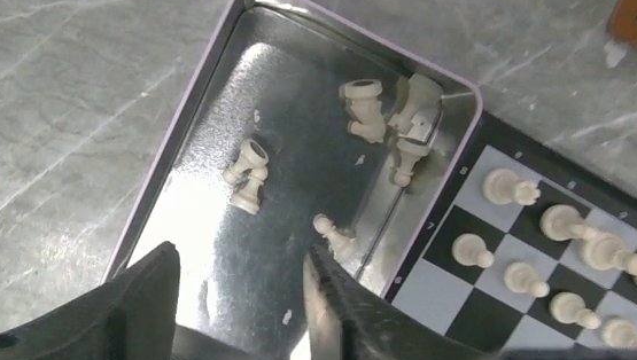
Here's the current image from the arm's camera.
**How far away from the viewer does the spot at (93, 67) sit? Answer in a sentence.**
Measured from the camera, the spot at (93, 67) is 24.1 cm away.

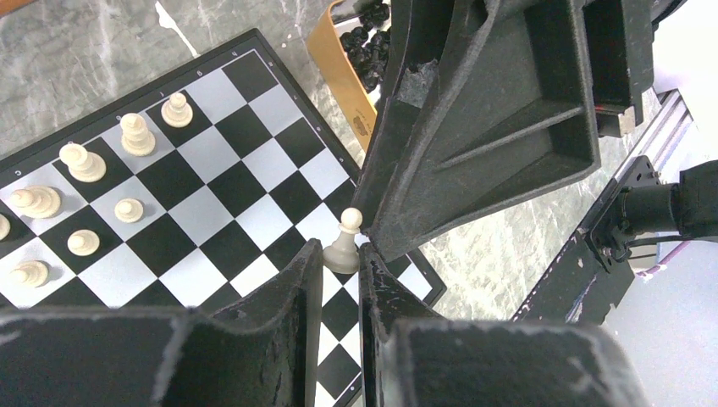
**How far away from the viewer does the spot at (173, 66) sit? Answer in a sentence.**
Measured from the camera, the spot at (173, 66) is 27.5 cm away.

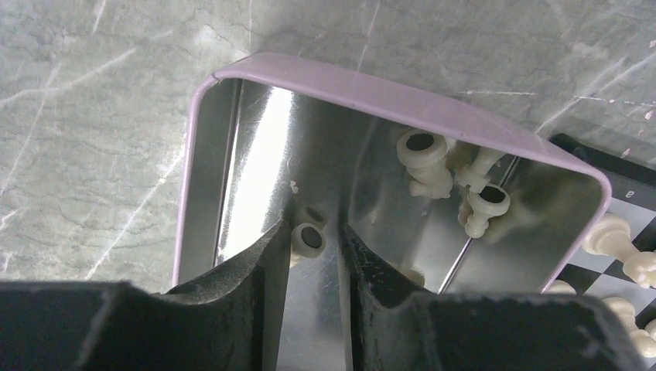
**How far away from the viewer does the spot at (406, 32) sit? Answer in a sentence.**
Measured from the camera, the spot at (406, 32) is 11.8 cm away.

